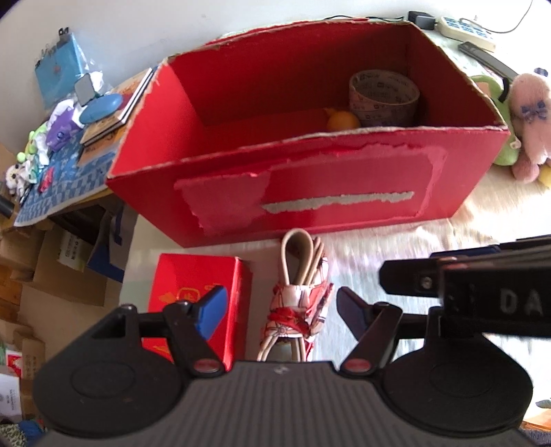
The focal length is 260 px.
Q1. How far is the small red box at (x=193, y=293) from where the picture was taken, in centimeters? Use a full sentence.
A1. The distance from the camera to the small red box at (x=193, y=293) is 19.9 cm.

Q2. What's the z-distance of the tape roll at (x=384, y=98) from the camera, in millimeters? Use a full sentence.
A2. Seen from the camera, the tape roll at (x=384, y=98) lies at a depth of 279 mm.

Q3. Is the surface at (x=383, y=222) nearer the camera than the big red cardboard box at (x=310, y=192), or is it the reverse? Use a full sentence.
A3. For the surface at (x=383, y=222) versus the big red cardboard box at (x=310, y=192), closer to the camera is the big red cardboard box at (x=310, y=192).

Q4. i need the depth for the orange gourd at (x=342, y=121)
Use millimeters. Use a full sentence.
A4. The orange gourd at (x=342, y=121) has a depth from the camera of 255 mm.

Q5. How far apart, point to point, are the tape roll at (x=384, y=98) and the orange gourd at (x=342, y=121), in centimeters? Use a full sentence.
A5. The 3D distance between the tape roll at (x=384, y=98) and the orange gourd at (x=342, y=121) comes to 8.9 cm.

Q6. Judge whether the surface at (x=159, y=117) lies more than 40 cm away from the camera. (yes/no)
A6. No.

